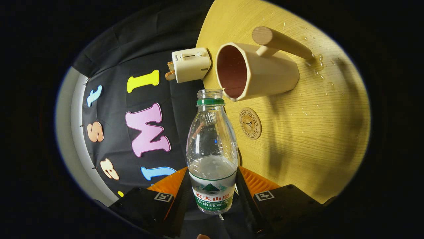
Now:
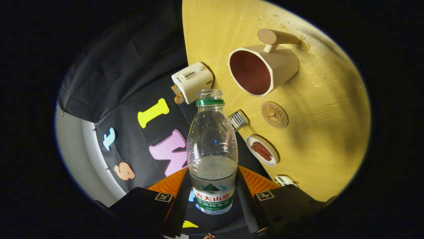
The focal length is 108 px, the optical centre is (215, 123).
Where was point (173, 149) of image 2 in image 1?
[147, 121]
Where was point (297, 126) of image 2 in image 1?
[266, 143]
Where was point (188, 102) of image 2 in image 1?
[178, 81]
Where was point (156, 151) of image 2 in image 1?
[131, 119]
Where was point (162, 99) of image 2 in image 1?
[157, 71]
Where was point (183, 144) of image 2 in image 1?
[158, 119]
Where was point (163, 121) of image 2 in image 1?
[149, 91]
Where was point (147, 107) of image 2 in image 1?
[140, 74]
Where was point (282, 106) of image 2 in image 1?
[260, 118]
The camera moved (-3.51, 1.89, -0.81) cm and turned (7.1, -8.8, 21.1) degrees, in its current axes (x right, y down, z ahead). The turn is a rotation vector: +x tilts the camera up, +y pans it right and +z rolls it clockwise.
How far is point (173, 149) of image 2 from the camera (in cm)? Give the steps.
Match in image 1: (147, 121)
Lens distortion: too large to triangulate
Estimated depth ≈ 67.0 cm
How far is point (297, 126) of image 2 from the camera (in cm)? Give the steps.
Match in image 1: (266, 143)
Lens distortion: too large to triangulate
Estimated depth ≈ 21.6 cm
